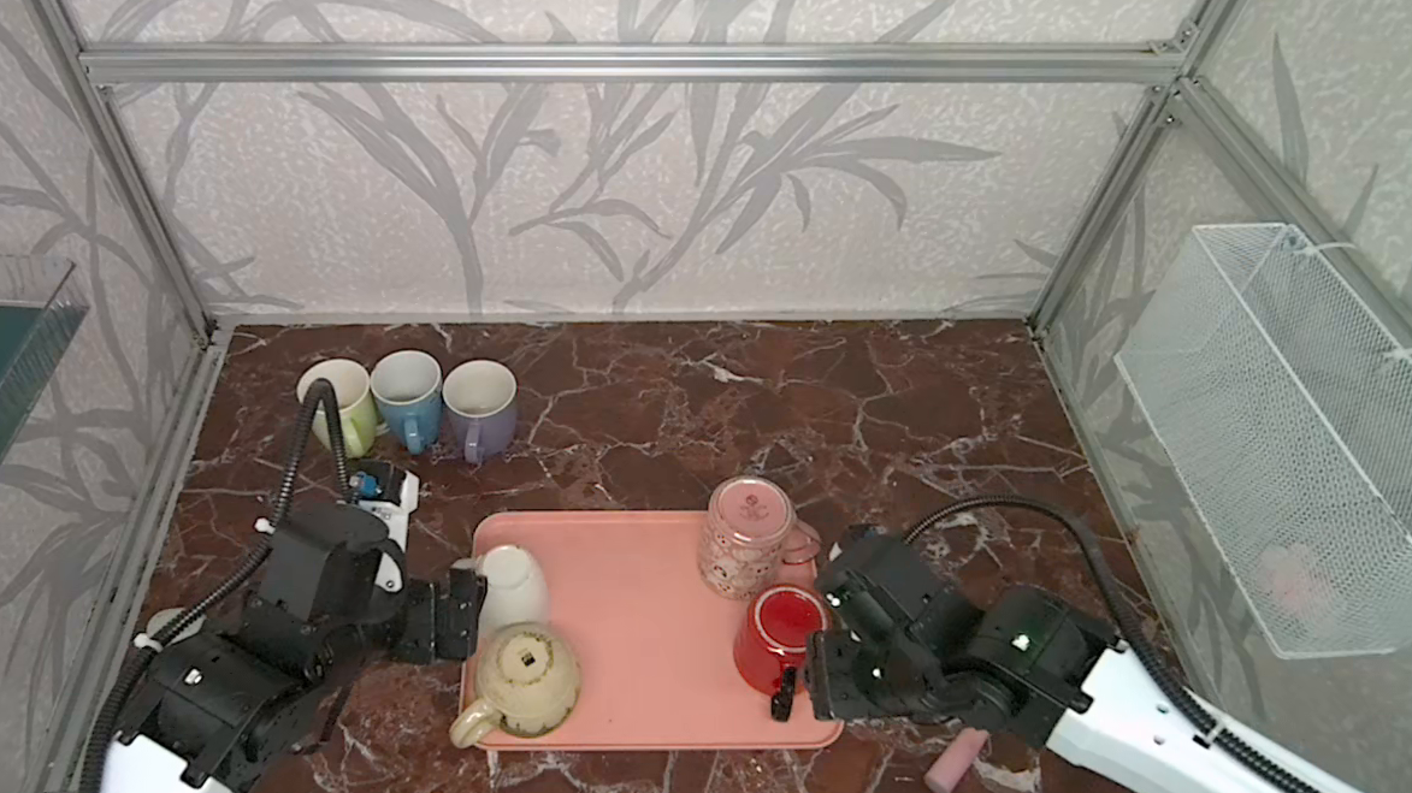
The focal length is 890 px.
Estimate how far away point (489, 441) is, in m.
1.071
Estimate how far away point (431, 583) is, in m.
0.642
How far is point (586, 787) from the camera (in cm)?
84.4
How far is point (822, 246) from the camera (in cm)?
120.4
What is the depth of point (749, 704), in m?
0.900
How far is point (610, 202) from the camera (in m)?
1.141
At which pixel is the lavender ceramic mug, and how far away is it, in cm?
(483, 396), 108.5 cm
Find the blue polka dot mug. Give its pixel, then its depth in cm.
(406, 383), 107.7 cm
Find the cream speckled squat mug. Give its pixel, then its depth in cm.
(530, 680), 81.6 cm
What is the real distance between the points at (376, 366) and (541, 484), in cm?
24.2
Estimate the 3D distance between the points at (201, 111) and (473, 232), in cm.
35.0
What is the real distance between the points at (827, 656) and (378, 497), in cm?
36.0
